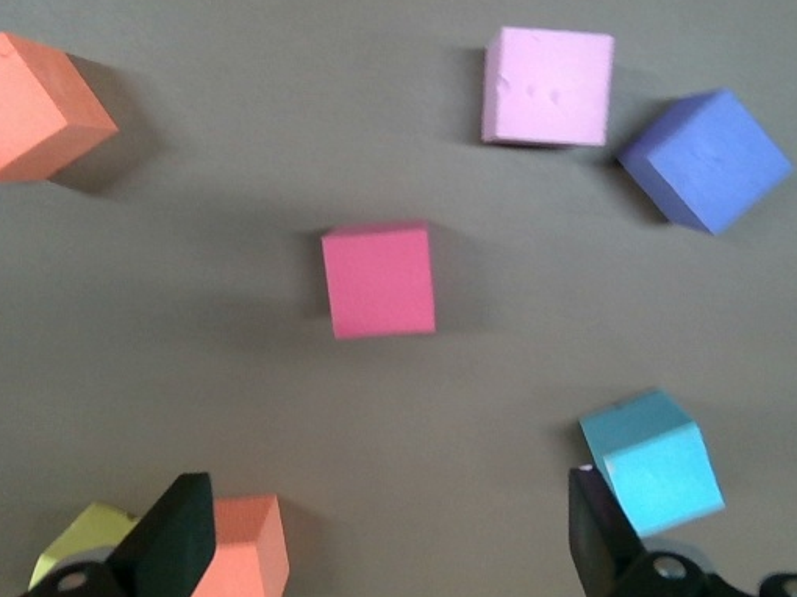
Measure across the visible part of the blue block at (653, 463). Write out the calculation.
Physical size ≈ 8.0 cm
Endpoints: (630, 401), (676, 525)
Apparent size = √((676 - 630)² + (525 - 401)²) = 132 px
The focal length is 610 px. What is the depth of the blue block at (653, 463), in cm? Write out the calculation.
Distance = focal length × physical size / apparent size = 610 × 8.0 / 132 = 37.0 cm
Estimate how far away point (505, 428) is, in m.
0.422
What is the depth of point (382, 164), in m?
0.394
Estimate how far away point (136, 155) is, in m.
0.392
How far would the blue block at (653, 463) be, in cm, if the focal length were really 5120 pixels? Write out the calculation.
Distance = focal length × physical size / apparent size = 5120 × 8.0 / 132 = 310.3 cm
